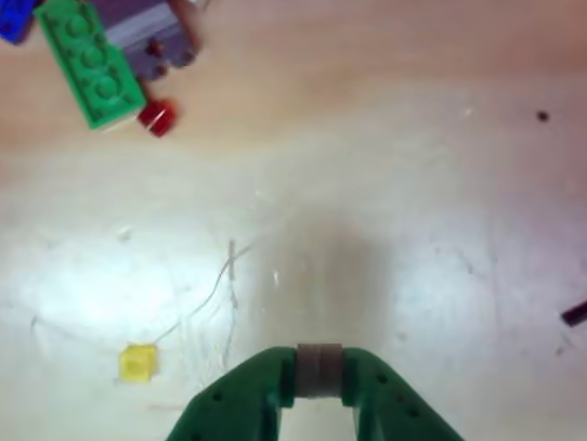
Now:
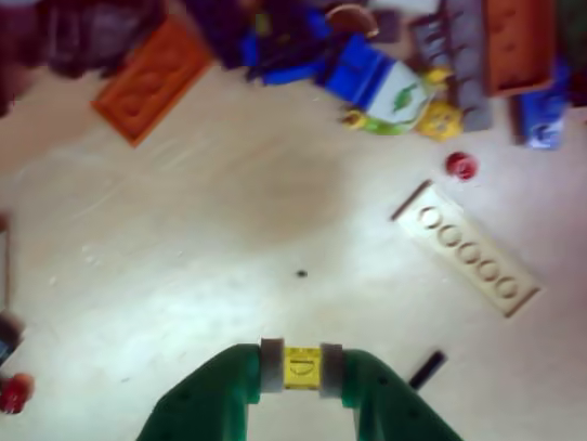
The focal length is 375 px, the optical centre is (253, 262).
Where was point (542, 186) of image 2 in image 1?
out of view
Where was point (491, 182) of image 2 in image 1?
out of view
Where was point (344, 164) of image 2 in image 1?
out of view
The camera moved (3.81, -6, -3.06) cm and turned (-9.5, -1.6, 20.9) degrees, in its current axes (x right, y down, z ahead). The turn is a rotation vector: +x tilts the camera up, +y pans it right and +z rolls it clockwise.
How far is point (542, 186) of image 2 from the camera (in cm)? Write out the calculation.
Match in image 1: out of view, so can't triangulate
Depth by eye: about 9.1 cm
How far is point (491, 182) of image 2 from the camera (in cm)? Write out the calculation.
Match in image 1: out of view, so can't triangulate
Depth by eye: about 9.0 cm
